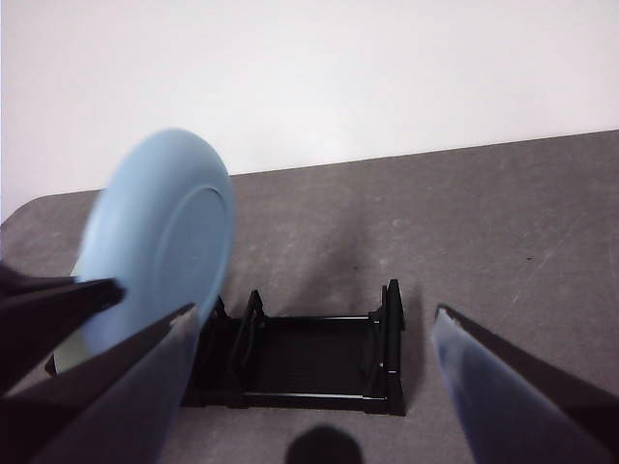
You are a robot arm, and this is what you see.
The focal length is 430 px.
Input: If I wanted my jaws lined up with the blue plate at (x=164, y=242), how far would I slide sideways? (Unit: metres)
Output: 0.108 metres left.
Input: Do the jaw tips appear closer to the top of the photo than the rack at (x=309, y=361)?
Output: Yes.
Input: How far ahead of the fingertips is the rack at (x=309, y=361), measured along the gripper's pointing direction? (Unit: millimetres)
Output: 310 millimetres.
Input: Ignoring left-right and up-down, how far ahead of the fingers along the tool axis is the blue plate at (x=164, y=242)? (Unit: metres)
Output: 0.171 metres.
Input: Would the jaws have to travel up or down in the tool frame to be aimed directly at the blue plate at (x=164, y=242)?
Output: Down.
